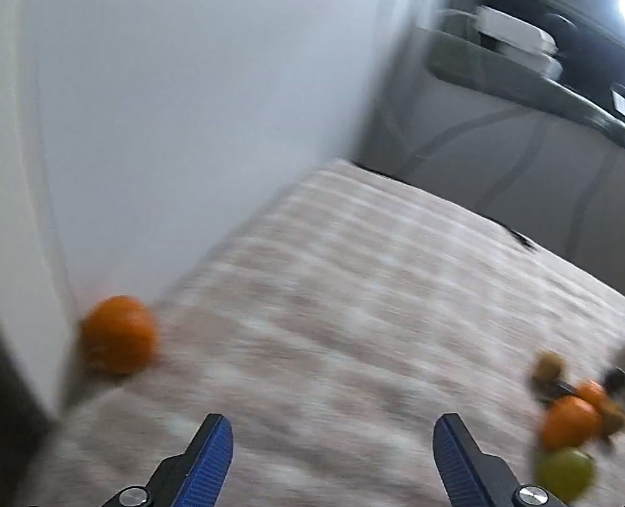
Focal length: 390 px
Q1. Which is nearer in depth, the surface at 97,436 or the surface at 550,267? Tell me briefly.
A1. The surface at 97,436 is closer.

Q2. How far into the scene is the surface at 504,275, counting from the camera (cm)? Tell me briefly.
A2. It's about 32.8 cm away.

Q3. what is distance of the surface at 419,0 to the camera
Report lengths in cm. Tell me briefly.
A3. The surface at 419,0 sits about 54.1 cm away.

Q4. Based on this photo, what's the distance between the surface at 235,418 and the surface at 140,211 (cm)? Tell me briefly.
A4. Roughly 11.7 cm.

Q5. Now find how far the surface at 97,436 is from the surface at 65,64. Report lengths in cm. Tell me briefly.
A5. About 15.9 cm.

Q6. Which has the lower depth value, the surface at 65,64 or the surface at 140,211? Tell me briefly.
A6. The surface at 65,64 is nearer the lens.

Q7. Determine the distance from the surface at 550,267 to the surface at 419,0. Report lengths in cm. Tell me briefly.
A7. roughly 49.0 cm

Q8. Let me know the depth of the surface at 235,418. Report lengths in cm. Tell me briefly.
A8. Roughly 16.7 cm.

